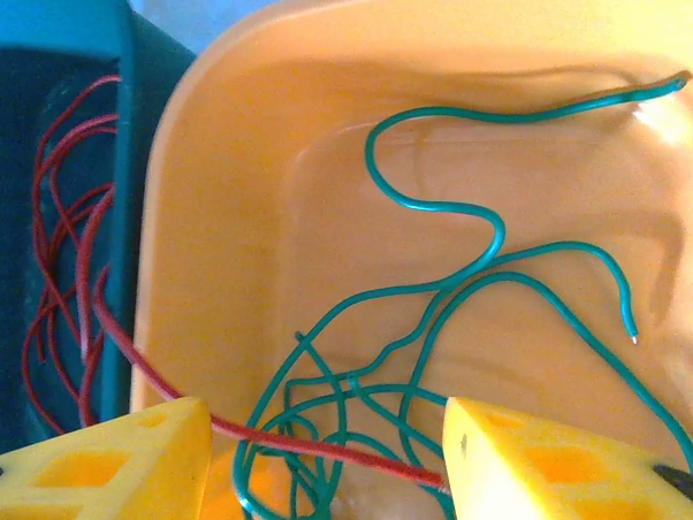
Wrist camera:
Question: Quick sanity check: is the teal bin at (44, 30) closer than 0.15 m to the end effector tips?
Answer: no

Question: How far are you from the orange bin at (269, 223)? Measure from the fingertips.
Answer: 0.098 m

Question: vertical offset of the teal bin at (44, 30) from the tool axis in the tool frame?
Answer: up 0.073 m

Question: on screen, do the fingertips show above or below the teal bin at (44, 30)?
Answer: below

